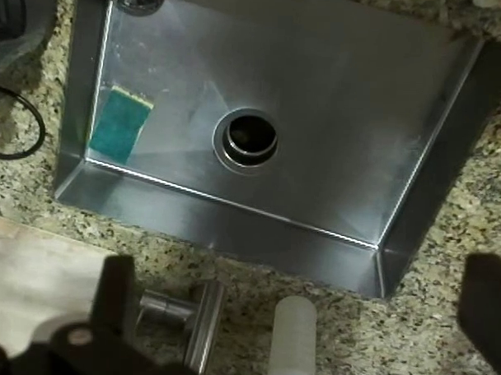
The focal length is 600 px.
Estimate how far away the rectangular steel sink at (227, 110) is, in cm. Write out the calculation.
True span: about 53.2 cm
Endpoints: (67, 65), (456, 176)
Span in the image = sqrt((456 - 67)^2 + (176 - 65)^2) = 405 px
Distance from the camera = focal length * true span / span in the image = 600 * 53.2 / 405 = 78.8 cm
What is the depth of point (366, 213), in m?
0.971
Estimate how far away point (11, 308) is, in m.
0.806
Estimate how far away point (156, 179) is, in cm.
101.2
